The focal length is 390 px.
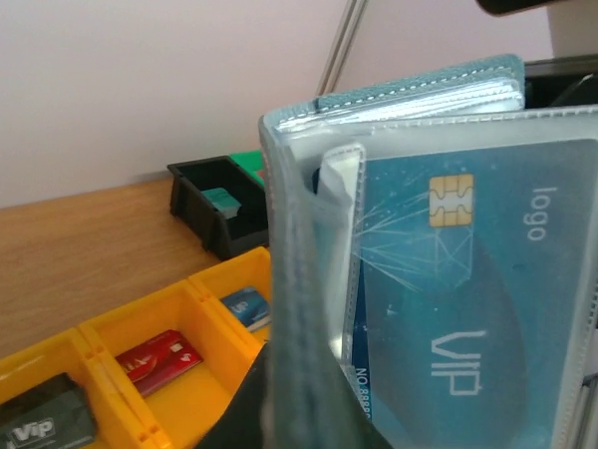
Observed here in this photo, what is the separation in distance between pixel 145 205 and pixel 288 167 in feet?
1.991

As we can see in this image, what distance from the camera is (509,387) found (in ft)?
0.329

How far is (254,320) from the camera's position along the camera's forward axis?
491 mm

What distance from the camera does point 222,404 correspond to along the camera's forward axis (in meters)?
0.413

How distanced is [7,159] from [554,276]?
0.615 meters

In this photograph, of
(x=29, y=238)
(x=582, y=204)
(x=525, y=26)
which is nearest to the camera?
(x=582, y=204)

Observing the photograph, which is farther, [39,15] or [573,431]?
[573,431]

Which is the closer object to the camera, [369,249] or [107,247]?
[369,249]

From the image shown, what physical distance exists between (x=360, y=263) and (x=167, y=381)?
15.15 inches

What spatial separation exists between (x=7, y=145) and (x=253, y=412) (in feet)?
1.922

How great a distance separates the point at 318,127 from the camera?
0.086m

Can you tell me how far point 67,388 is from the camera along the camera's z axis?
0.347 m

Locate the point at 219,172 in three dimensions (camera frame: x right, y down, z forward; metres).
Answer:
(-0.138, -0.091, 0.677)

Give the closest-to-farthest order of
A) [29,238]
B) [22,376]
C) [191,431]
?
1. [22,376]
2. [191,431]
3. [29,238]

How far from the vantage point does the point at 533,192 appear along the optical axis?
82mm

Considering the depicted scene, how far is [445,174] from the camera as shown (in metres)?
0.082

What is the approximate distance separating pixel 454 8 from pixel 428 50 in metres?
0.076

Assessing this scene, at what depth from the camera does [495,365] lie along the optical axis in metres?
0.098

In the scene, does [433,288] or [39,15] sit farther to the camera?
[39,15]

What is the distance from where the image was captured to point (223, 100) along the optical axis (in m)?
0.701

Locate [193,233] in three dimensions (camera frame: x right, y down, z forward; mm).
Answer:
(-166, 15, 614)

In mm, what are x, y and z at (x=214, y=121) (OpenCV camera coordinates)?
(-156, -190, 717)

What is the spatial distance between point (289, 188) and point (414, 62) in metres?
0.755
